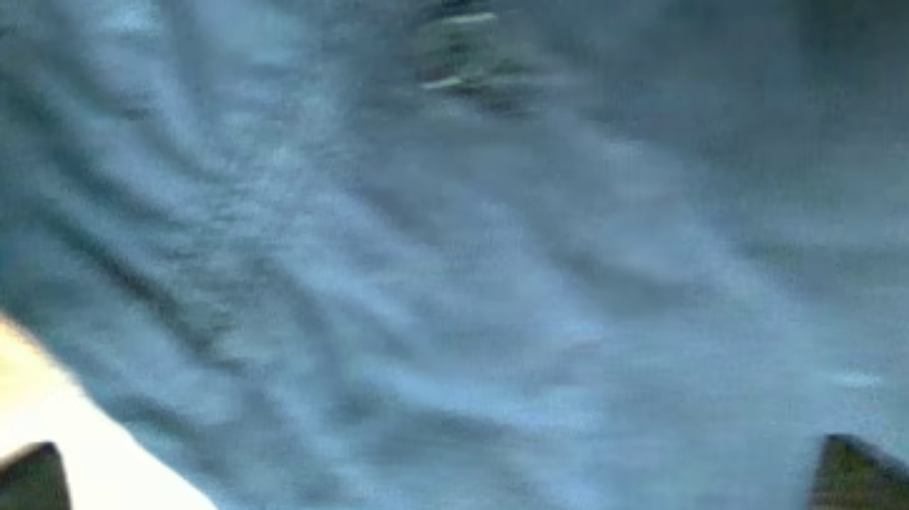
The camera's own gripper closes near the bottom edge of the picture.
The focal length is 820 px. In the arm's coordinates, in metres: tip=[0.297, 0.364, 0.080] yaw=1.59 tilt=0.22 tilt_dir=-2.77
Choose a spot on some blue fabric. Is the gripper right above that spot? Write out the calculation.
Blue fabric: at (495, 332)
Going straight down, the gripper lands at: (467, 272)
Error right in the image ≈ 0.007 m
Error up in the image ≈ -0.014 m
Image right, in the arm's axes = (cos(yaw), sin(yaw)) = (cos(1.59), sin(1.59)) = (-0.019, 1.000)
Image up, in the arm's axes = (-sin(yaw), cos(yaw)) = (-1.000, -0.019)
Move = error right * image right + error up * image up = 0.007 * (-0.019, 1.000) + (-0.014) * (-1.000, -0.019) = (0.014, 0.007) m
New position = tip + move = (0.297, 0.364) + (0.014, 0.007) = (0.311, 0.371) m
Length of the move = sqrt(0.014^2 + 0.007^2) = 0.016 m
Lined up (within 0.02 m)? 0.016 < 0.02, so yes
